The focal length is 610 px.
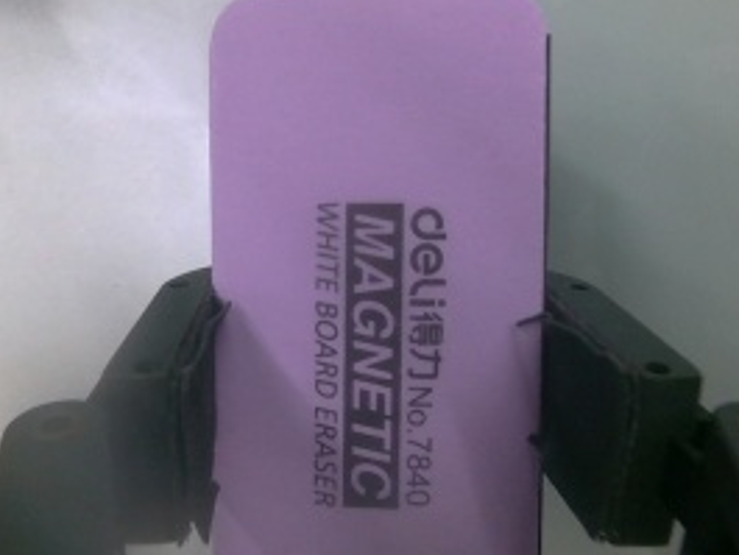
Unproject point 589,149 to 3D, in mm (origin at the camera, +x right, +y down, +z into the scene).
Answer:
(45, -26, 128)

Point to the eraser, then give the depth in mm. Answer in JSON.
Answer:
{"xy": [383, 277], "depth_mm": 84}

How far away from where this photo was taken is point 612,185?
127 mm

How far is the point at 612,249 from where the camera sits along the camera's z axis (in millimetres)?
123

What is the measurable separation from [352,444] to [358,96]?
4.8cm

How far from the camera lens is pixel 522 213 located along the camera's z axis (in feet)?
0.273

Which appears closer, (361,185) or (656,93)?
(361,185)

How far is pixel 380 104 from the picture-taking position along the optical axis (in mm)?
83

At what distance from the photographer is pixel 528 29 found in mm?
83

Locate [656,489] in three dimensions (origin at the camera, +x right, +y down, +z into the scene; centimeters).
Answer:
(3.3, 2.4, 7.2)

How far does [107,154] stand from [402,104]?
7.69 inches

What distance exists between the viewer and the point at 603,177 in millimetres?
127

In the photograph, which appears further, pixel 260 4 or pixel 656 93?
pixel 656 93

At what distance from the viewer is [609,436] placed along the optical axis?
72 mm

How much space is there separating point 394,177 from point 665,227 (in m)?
0.066

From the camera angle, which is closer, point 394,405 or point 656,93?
point 394,405

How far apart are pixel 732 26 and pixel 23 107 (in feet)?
0.836

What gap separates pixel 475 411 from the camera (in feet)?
0.277
